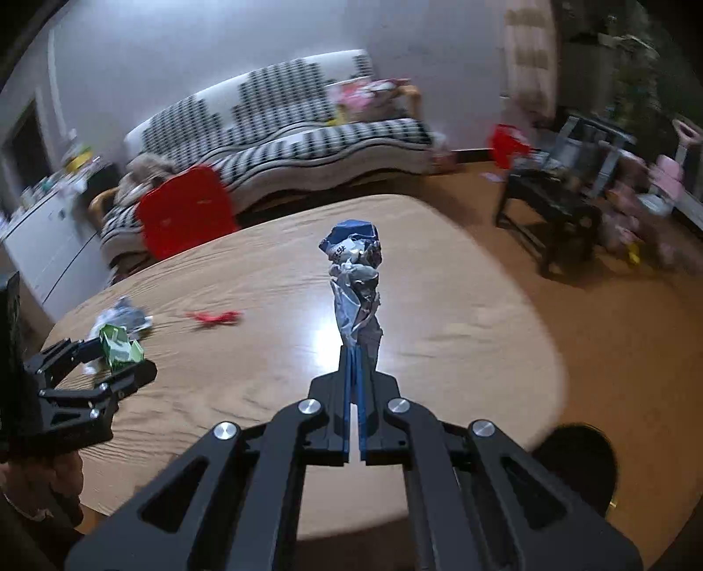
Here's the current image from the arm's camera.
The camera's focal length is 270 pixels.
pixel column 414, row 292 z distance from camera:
32.6cm
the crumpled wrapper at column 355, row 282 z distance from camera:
13.9cm
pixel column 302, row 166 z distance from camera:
94.1cm
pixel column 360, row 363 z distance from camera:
10.9cm
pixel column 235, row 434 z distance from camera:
6.6cm
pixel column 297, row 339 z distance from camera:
30.1cm
